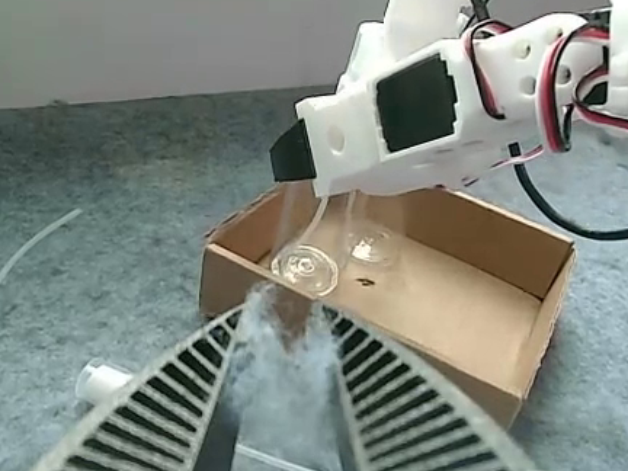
Depth to the spot at 310,141, please. (Unit: mm)
Answer:
254 mm
Depth reading at the spot at 329,371? (Unit: mm)
Answer:
118 mm
From this vantage point, how far off is the spot at 441,28? (Unit: mm)
Answer:
246 mm
What's the distance to the spot at 221,50 from the camera position? (Unit: mm)
Answer:
536 mm
Next, the distance between the spot at 329,371 and the spot at 310,141. (Unit: mm)
Answer:
150 mm
